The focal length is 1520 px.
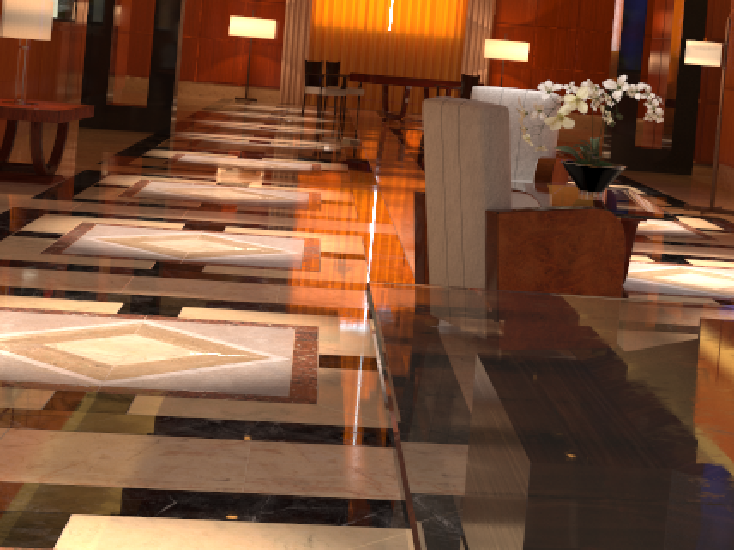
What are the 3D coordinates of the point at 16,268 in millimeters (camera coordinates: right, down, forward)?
(-1570, -44, 7118)

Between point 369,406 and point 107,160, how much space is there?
8.62m

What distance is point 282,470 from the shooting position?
4131 millimetres

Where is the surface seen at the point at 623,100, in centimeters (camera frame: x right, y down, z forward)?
(292, -198, 1711)

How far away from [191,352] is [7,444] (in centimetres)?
138

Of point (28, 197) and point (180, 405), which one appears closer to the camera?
point (180, 405)

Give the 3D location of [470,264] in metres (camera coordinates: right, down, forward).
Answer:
(0.39, -0.04, 5.79)

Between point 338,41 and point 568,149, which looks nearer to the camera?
point 568,149

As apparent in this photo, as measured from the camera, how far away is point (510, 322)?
2.22 metres

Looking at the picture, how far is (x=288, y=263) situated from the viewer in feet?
25.9

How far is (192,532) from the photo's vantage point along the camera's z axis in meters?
3.59

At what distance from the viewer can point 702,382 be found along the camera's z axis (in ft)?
6.19

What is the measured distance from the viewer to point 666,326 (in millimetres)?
2283

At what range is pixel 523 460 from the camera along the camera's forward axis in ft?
4.82

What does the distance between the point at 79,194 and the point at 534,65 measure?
62.9 feet

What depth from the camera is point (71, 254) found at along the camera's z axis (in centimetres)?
766

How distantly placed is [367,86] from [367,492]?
81.2ft

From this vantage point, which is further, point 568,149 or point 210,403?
point 568,149

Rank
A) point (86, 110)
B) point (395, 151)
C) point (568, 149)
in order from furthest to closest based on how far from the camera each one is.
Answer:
point (395, 151), point (86, 110), point (568, 149)

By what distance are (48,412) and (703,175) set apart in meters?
13.9

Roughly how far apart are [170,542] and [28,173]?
7812 mm

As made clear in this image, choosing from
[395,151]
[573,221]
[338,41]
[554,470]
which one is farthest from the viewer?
[338,41]

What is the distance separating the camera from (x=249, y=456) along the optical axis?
13.9ft
